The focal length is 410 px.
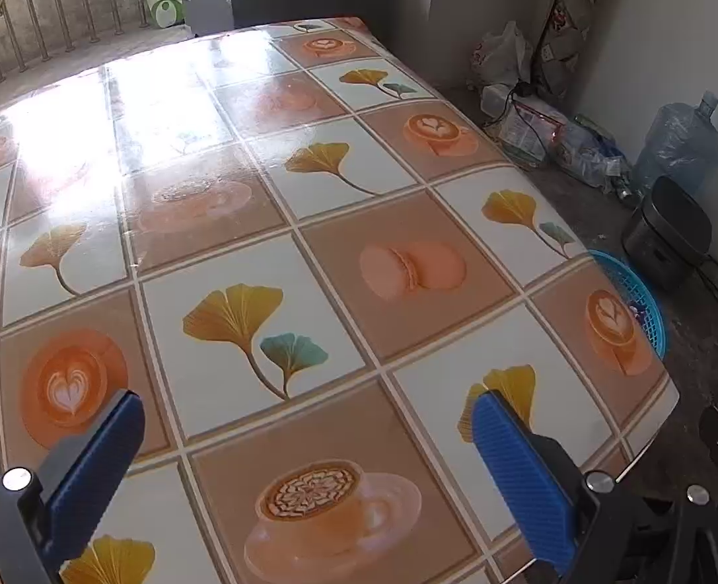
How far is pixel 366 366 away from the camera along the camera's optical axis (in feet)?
0.614

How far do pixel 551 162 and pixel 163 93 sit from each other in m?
1.168

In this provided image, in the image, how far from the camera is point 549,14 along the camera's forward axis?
1087mm

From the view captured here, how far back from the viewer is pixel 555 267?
0.775 feet

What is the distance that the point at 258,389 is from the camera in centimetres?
17.4

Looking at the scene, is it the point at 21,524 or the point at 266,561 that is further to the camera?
the point at 266,561

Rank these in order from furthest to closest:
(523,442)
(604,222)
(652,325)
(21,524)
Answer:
1. (604,222)
2. (652,325)
3. (523,442)
4. (21,524)

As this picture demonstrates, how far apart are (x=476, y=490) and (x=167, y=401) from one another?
143mm

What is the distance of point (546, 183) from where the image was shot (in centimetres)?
108.1

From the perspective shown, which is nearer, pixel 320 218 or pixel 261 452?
pixel 261 452

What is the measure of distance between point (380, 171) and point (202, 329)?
0.160 meters

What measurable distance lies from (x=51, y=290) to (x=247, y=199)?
0.135 m

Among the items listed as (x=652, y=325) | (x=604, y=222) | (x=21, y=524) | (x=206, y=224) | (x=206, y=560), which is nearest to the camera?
(x=21, y=524)

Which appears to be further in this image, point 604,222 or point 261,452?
point 604,222

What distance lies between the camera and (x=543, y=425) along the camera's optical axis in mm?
177

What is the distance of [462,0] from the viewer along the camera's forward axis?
106.0 cm

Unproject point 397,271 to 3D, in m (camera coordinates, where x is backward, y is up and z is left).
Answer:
(-0.222, 0.011, -0.021)

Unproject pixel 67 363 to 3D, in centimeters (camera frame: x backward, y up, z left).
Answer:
(-16.4, -3.7, 14.5)

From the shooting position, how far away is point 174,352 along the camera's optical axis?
0.178 m

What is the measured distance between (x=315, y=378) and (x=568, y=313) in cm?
15.0

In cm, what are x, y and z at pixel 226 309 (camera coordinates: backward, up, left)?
(-19.6, -0.9, 6.6)

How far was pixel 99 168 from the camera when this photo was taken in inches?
9.88

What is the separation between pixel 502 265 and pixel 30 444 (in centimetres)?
27.3
